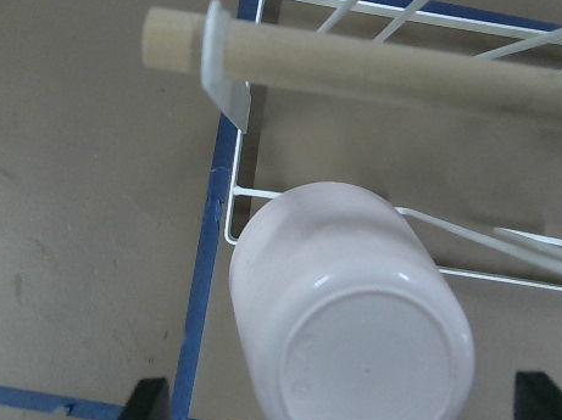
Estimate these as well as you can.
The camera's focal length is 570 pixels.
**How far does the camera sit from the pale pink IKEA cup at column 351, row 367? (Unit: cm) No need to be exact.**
The camera is 14 centimetres from the pale pink IKEA cup at column 351, row 367.

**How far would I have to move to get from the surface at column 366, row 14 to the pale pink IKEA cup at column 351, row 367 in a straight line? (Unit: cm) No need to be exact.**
I get 21 centimetres.

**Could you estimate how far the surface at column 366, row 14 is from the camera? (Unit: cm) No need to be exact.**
Around 29 centimetres.

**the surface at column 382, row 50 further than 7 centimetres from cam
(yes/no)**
yes

